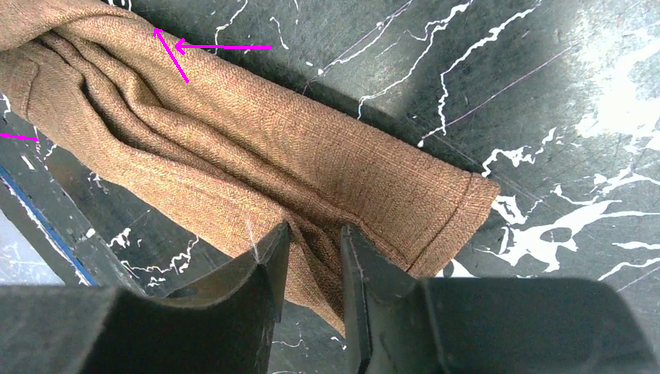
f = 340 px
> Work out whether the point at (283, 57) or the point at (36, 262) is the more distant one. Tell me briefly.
I think the point at (36, 262).
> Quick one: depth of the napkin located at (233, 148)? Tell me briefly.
The camera is 148 millimeters from the napkin located at (233, 148).
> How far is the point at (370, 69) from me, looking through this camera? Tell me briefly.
Close to 123 millimeters.
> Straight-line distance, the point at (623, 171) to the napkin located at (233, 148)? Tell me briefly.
Around 141 millimeters.
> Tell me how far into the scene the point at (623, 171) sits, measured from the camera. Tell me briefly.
I'd say 103 millimeters.
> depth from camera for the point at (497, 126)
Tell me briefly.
It's 113 millimeters away.
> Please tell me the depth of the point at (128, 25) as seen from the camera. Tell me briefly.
Around 143 millimeters.
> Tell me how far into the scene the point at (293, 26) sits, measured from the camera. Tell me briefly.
Roughly 128 millimeters from the viewpoint.
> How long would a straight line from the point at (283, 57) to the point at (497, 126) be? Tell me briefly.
About 85 millimeters.
